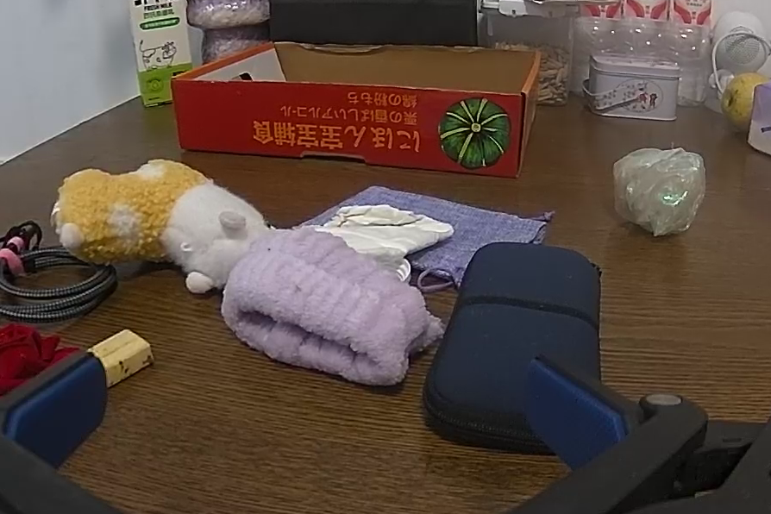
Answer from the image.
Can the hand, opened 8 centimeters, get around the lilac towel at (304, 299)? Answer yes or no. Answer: yes
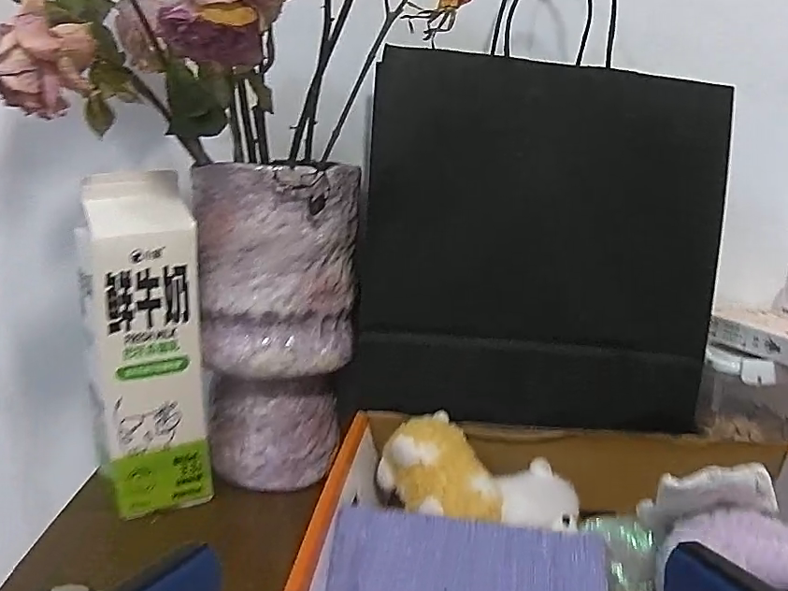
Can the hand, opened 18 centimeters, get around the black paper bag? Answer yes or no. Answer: no
